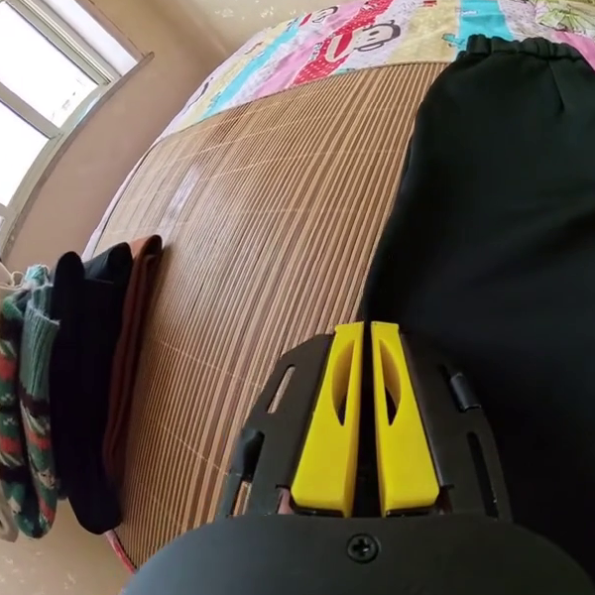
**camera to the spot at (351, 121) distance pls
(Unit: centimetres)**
34.5 cm

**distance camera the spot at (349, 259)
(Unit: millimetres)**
254 mm

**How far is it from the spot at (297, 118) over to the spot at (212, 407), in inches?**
17.2 in

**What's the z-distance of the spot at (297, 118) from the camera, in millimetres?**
419 mm

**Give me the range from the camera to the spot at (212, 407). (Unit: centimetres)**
27.8 cm

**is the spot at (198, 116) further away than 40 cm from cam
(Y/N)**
Y

